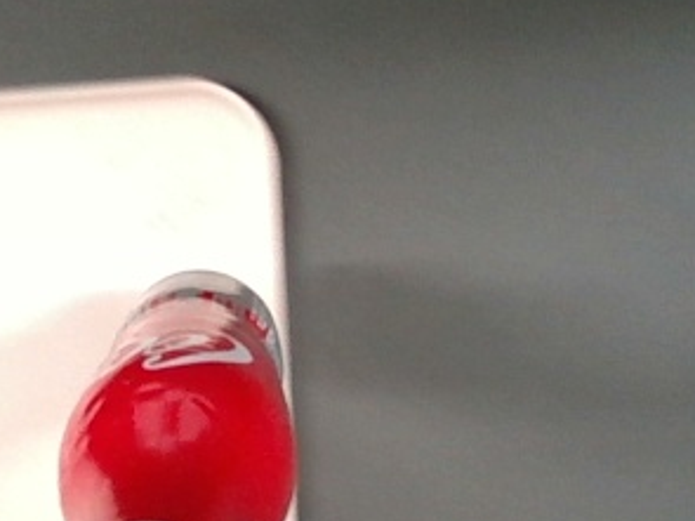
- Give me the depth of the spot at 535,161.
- 0.389 m.
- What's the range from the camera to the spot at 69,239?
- 0.380 m.
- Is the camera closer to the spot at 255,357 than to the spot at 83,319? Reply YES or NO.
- YES.
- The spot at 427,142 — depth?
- 0.385 m.
